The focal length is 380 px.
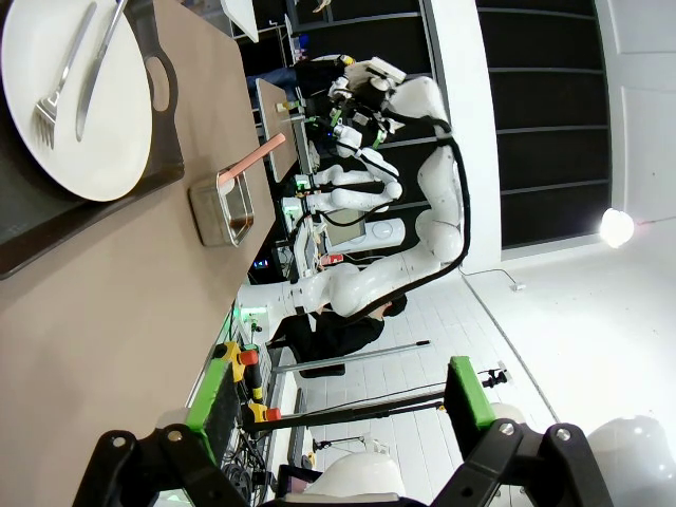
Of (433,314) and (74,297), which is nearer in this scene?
(74,297)

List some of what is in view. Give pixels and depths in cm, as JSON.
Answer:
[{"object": "plate", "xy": [70, 117], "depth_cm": 27.7}]

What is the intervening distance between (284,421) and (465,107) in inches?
178.22

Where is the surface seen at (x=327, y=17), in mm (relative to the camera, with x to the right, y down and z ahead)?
(-109, -3130, 4280)

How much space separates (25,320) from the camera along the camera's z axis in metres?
0.218

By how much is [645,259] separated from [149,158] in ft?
18.626

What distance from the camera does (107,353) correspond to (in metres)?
0.314

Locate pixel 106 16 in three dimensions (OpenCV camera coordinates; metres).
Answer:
(-0.259, -0.274, 0.313)

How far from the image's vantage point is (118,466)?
0.252ft

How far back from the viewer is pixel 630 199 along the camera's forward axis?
423.6cm

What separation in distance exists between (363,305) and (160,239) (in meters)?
0.685

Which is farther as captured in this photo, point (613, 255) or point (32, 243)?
point (613, 255)

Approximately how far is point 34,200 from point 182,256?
0.953ft

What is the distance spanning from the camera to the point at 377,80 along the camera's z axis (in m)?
0.761

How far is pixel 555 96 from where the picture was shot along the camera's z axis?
4.246m

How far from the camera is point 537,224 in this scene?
491.4 centimetres

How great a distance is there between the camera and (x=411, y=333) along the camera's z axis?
4090 millimetres

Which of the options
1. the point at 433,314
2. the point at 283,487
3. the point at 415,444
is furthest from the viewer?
the point at 433,314
